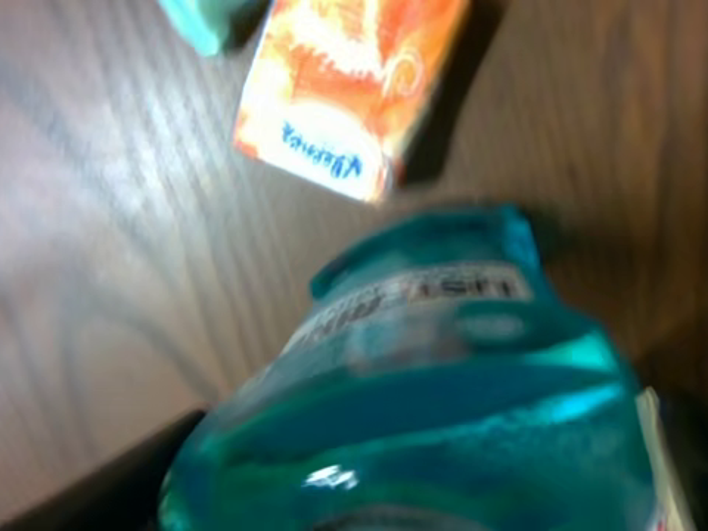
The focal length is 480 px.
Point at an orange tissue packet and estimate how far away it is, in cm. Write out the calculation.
Pixel: (350, 59)
Endpoints: (262, 40), (427, 106)
Apparent size = sqrt((427 - 262)^2 + (106 - 40)^2) = 178 px
Physical size ≈ 5.3 cm
Distance = focal length * physical size / apparent size = 480 * 5.3 / 178 = 14.3 cm
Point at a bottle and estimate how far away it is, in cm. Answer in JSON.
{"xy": [435, 415], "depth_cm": 6.2}
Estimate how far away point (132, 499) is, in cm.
6.5
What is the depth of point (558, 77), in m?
0.170
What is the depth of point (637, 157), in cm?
17.7
